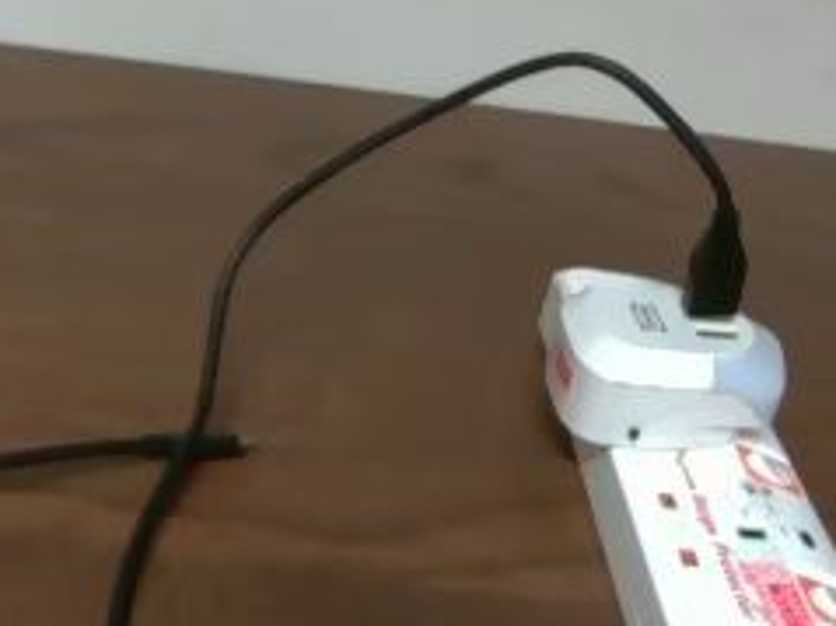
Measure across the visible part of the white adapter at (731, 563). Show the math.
Real size: about 6.4 cm
Opposite edges: (619, 605), (826, 528)
Size in pixels = sqrt((826 - 619)^2 + (605 - 528)^2) = 221 px
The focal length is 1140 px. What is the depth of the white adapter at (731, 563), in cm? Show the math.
Distance from the camera = focal length * real size / size in pixels = 1140 * 6.4 / 221 = 33.0 cm
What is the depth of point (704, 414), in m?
0.331
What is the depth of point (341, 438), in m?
0.364
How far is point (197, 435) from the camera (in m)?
0.352
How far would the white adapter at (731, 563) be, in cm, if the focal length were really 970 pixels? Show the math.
Distance from the camera = focal length * real size / size in pixels = 970 * 6.4 / 221 = 28.1 cm
